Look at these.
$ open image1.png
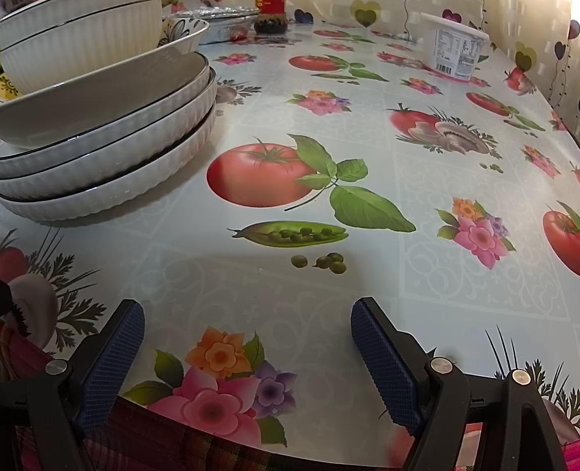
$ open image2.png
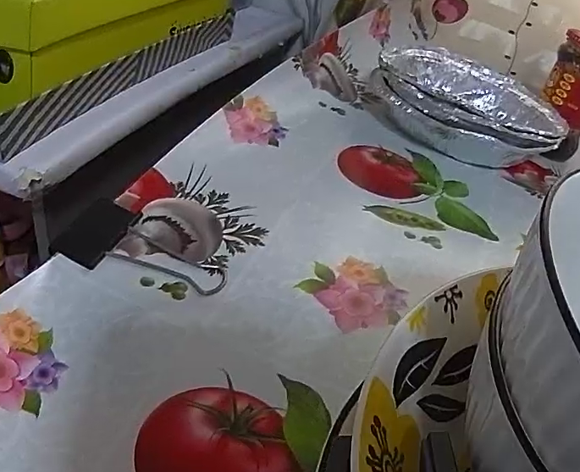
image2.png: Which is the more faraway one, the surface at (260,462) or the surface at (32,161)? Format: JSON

{"result": "surface at (32,161)"}

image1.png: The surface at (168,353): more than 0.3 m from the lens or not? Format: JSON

{"result": false}

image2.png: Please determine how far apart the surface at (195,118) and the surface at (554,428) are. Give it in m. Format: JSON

{"result_m": 0.487}

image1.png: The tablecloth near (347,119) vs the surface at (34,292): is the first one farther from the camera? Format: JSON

{"result": true}

